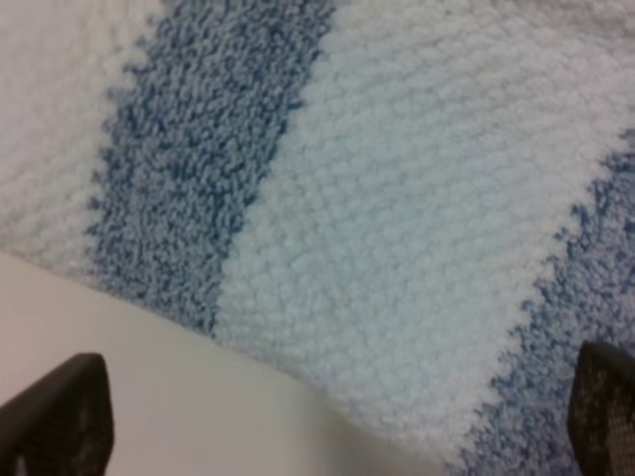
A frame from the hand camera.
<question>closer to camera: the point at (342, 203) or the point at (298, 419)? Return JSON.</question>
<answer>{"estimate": "point at (342, 203)"}</answer>
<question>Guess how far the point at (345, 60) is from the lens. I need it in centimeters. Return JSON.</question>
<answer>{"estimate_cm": 18.3}</answer>
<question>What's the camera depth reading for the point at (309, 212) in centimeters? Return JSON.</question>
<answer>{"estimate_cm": 18.8}</answer>
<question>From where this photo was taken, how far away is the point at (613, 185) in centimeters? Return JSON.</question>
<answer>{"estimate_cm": 18.3}</answer>
